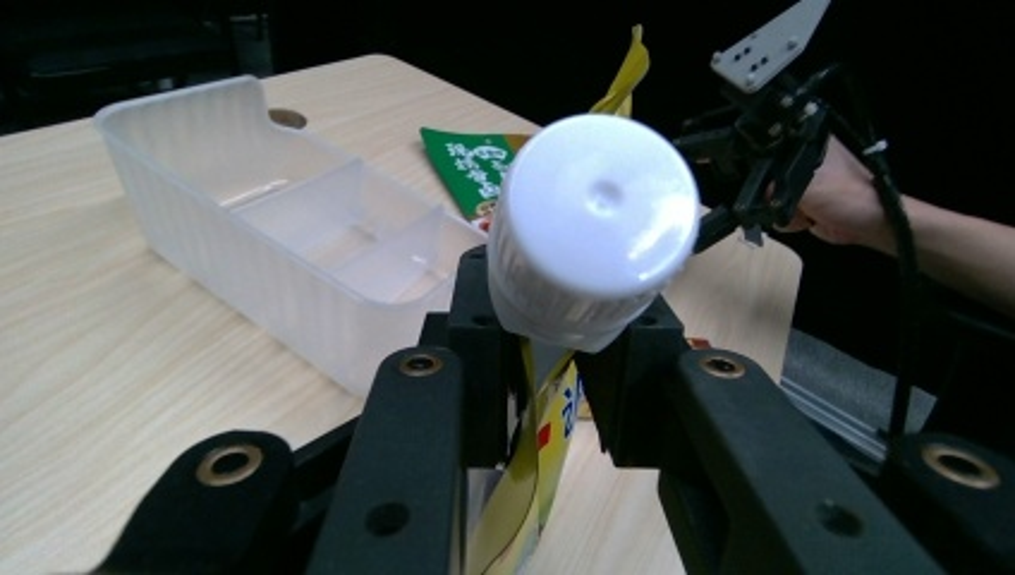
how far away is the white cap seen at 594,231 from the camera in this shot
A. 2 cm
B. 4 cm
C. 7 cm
C
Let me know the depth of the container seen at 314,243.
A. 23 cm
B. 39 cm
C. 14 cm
B
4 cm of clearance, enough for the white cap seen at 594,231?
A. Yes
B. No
A
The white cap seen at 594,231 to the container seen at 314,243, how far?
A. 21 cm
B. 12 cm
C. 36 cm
C
